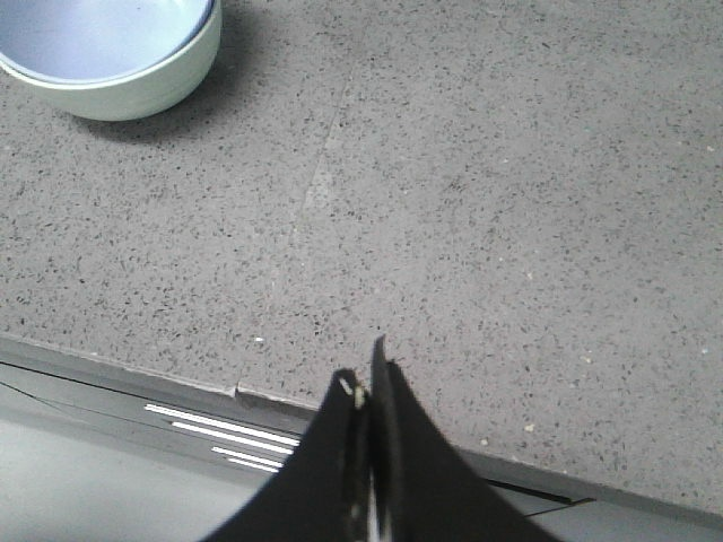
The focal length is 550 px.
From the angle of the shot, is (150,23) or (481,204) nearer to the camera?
(481,204)

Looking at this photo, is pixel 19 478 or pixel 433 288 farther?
pixel 19 478

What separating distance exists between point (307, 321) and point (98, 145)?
0.18m

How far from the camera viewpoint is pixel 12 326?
287 mm

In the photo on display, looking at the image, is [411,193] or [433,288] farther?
[411,193]

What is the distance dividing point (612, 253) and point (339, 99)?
0.19 metres

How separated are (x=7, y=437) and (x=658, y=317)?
1328mm

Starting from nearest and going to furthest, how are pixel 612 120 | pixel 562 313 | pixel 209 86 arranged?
pixel 562 313 < pixel 612 120 < pixel 209 86

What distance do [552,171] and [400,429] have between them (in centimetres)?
26.8

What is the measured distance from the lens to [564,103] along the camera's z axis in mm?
346

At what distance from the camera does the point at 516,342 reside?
27.5cm

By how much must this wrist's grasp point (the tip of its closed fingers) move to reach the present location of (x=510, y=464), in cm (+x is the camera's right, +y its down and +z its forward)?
(6.5, 6.1, 13.5)

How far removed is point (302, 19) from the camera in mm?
390

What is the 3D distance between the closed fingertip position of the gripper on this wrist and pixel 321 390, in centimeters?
15.5

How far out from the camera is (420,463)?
7.8cm

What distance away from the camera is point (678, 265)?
0.956ft

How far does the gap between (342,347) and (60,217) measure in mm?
181

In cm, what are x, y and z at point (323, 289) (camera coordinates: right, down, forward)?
(-2.2, 1.6, 29.2)

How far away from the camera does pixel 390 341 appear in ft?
0.91

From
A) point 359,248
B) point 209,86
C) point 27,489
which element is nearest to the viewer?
point 359,248

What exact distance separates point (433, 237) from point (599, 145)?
0.12m

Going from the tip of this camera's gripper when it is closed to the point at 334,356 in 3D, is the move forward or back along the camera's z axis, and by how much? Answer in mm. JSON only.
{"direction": "forward", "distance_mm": 157}

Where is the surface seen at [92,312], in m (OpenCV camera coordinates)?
(-0.142, 0.028, 0.290)

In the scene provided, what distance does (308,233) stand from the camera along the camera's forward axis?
30.8cm

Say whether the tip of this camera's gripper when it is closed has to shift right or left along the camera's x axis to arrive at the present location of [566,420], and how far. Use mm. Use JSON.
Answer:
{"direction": "right", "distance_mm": 92}

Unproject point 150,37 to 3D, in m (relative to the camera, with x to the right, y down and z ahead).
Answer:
(-0.145, -0.150, 0.377)

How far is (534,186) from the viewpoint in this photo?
12.50 inches
